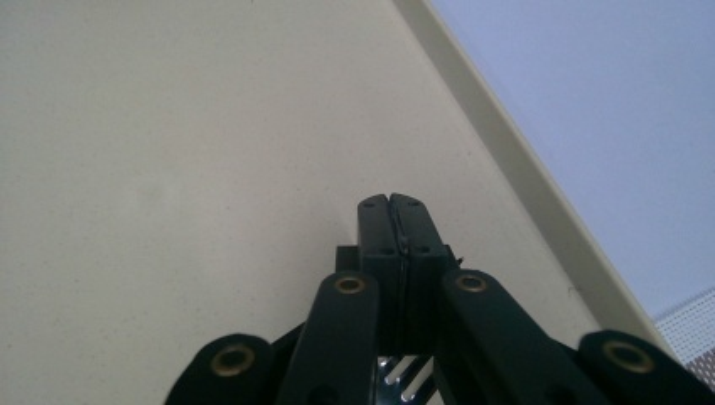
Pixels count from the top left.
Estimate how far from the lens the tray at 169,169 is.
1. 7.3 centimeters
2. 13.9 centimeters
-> 2.
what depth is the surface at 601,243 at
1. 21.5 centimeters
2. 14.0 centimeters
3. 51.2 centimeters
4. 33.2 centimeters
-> 2.
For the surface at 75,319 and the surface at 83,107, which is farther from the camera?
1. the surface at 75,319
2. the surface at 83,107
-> 2.
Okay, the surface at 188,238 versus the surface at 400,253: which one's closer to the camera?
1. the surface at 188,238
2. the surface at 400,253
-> 2.
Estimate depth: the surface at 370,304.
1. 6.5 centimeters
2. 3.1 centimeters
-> 1.
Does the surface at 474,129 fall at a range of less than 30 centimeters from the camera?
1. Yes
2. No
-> 1.
